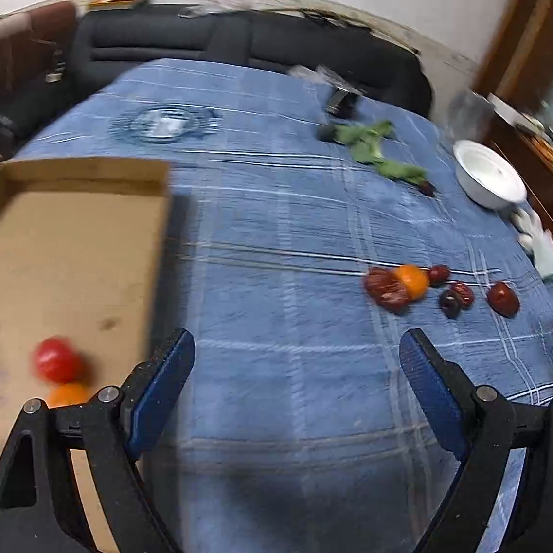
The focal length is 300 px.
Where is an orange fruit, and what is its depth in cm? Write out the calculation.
Pixel: (411, 274)
Endpoints: (404, 263), (423, 295)
Size in the image = √((423 − 404)² + (295 − 263)²) = 37 px
Physical size ≈ 3.2 cm
Distance = focal length × physical size ÷ size in the image = 300 × 3.2 ÷ 37 = 25.9 cm
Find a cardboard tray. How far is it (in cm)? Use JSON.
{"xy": [57, 243], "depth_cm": 18.8}
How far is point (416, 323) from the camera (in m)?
0.237
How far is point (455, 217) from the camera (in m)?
0.369
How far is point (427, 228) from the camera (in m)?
0.327
